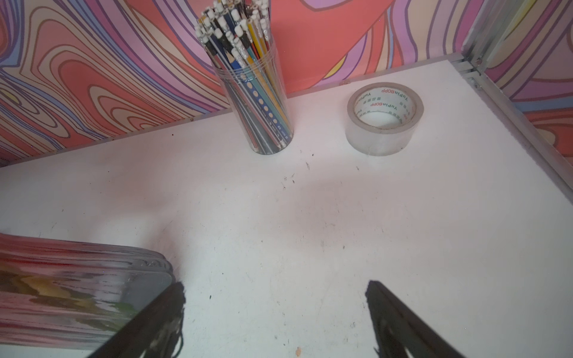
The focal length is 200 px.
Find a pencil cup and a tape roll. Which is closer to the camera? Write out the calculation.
Pencil cup: at (253, 85), depth ~ 25.0 cm
Tape roll: at (385, 106), depth ~ 32.8 cm
Compare the depths: 25.0 < 32.8
Closer: pencil cup
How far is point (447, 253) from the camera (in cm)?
22.5
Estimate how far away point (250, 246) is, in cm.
28.0
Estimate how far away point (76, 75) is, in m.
0.40
